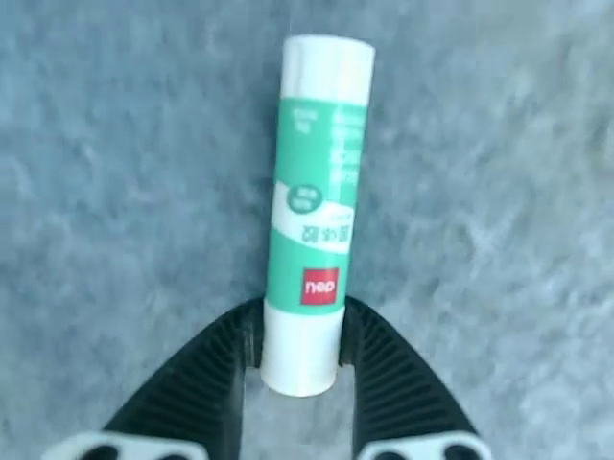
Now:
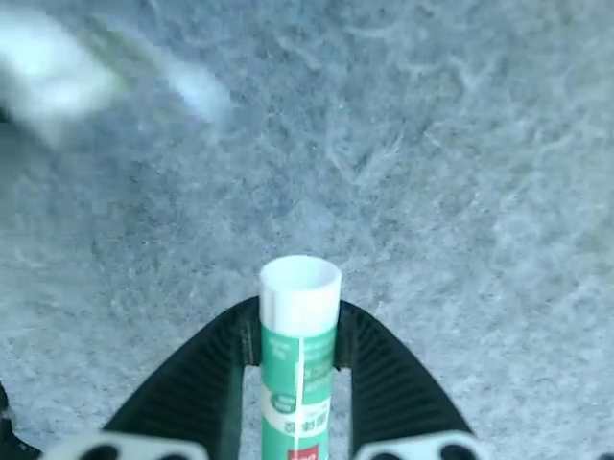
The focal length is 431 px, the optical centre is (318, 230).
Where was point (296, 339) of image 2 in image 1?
moved
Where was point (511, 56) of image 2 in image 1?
[532, 202]
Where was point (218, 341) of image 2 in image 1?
on the gripper
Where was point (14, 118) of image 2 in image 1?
out of view
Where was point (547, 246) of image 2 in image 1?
[584, 424]
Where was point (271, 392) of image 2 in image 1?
moved
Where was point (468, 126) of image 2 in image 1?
[481, 282]
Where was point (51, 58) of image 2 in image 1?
out of view
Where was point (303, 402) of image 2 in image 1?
moved
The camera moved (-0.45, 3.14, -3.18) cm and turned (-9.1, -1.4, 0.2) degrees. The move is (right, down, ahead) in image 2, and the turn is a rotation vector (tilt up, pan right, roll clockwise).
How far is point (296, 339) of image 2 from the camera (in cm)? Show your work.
Match in image 1: it moved, so can't triangulate
Depth by eye ~ 11.2 cm
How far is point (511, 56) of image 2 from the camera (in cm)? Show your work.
Match in image 1: (532, 202)
Lens distortion: small
Corrected for the turn = (532, 202) rotated by (9.1, 1.4, -0.2) degrees = (550, 130)
Parallax in y = 130 - 56 = 74 px
Pixels from centre = 130 - 230 = -100 px
Depth = (focal length * move down - pixels from centre * move ahead) / parallax = (431 * 3.14 - (-100) * (-3.18)) / 74 = (1353.34 - 318) / 74 = 1035.34 / 74 = 14.0 cm
